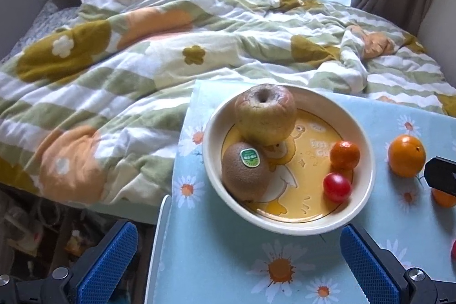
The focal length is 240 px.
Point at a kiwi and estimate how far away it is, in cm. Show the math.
Location: (246, 171)
Edge pixels: (223, 153), (265, 191)
Size in pixels = √((265 - 223)² + (191 - 153)²) = 57 px
Real size ≈ 5.7 cm
Depth = focal length × real size / size in pixels = 240 × 5.7 / 57 = 24.0 cm
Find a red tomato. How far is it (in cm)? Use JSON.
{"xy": [336, 188], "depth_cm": 24.0}
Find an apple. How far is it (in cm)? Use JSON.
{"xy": [266, 117], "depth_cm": 24.3}
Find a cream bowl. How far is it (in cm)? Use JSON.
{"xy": [363, 184], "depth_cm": 24.6}
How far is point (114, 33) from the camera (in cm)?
62.1
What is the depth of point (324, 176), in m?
0.272
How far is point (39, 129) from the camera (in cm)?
48.6
